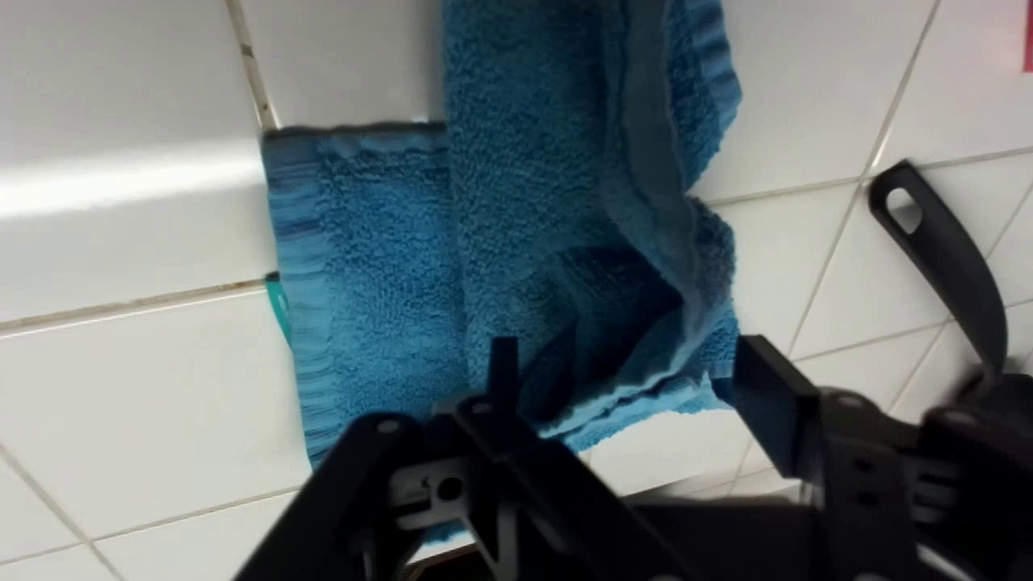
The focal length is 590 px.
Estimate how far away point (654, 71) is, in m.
0.152
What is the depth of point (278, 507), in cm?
26.6
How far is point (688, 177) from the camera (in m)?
0.180
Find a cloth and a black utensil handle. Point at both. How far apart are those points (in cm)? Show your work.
Cloth: pixel (375, 282), depth ≈ 19.5 cm
Black utensil handle: pixel (947, 262), depth ≈ 26.1 cm
Difference in the image plane ≈ 23.6 cm
Depth difference = 26.1 − 19.5 = 6.6 cm
Total distance = √(difference in the image plane² + depth difference²) = √(23.6² + 6.6²) = 24.5 cm
